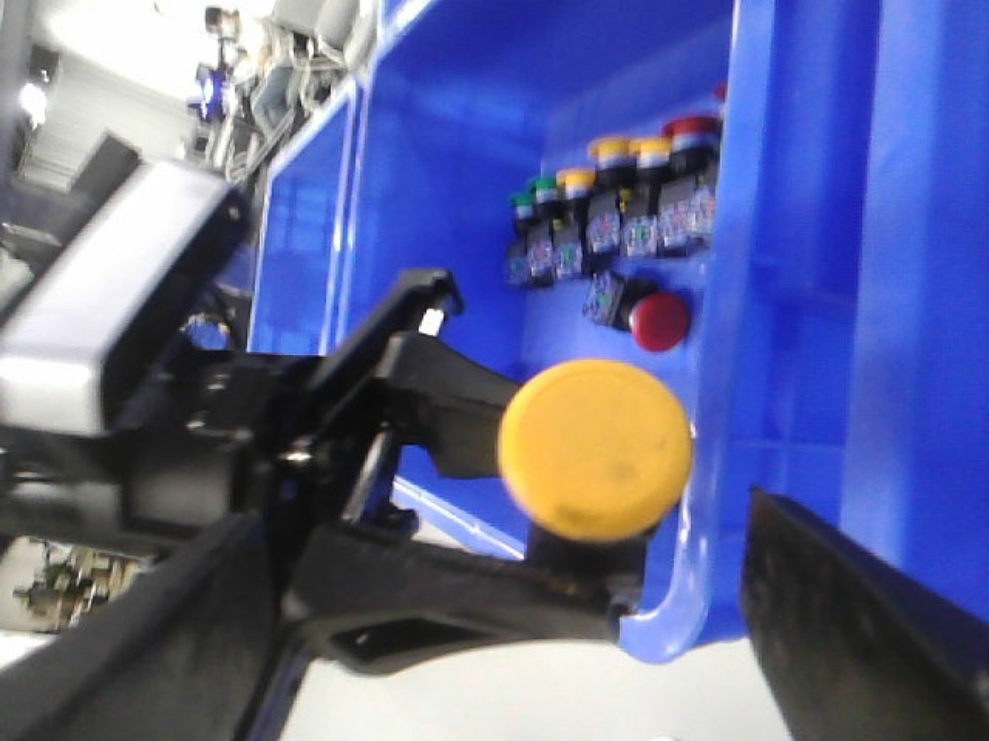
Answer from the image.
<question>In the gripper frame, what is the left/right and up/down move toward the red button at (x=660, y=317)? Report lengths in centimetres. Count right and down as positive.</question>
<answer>[10, 7]</answer>
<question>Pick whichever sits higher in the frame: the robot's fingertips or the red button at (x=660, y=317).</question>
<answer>the red button at (x=660, y=317)</answer>
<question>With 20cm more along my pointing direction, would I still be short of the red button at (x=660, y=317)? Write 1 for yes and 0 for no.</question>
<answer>1</answer>
